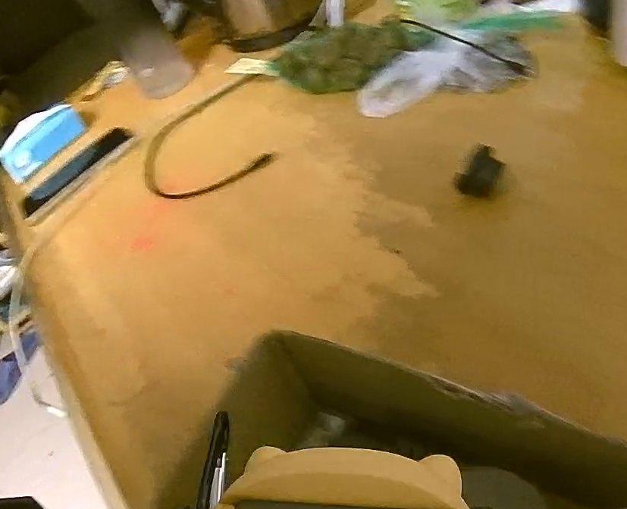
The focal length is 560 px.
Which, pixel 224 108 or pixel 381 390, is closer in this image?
pixel 381 390

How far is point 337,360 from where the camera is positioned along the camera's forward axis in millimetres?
249

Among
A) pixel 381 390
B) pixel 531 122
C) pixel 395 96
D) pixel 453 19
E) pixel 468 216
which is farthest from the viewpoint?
pixel 453 19

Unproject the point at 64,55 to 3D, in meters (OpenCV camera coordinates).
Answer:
(-1.816, -1.559, 3.769)

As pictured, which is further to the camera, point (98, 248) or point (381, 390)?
point (98, 248)

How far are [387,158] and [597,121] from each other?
0.178m

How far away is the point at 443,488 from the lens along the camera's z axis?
109 millimetres

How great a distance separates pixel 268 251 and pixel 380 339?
128 mm

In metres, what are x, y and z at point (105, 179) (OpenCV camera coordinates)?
(-0.231, -0.091, 0.609)

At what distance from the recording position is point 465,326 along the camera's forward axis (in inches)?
12.64

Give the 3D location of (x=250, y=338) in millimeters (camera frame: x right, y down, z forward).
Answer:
(-41, 54, 368)

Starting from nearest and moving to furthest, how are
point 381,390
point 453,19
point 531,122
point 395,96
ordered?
point 381,390, point 531,122, point 395,96, point 453,19

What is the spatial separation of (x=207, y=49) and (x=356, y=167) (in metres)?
0.450

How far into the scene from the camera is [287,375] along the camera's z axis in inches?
10.73

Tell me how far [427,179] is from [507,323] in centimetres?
14.9

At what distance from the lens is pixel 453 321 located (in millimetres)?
326

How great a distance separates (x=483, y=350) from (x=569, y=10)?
0.481 meters

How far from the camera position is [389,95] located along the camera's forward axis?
50.5 centimetres

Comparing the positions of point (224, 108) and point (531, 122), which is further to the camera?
point (224, 108)

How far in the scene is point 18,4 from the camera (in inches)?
148.47

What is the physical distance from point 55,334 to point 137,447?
6.51 inches

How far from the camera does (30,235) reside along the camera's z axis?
1.941ft

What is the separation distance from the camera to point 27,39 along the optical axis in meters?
3.923
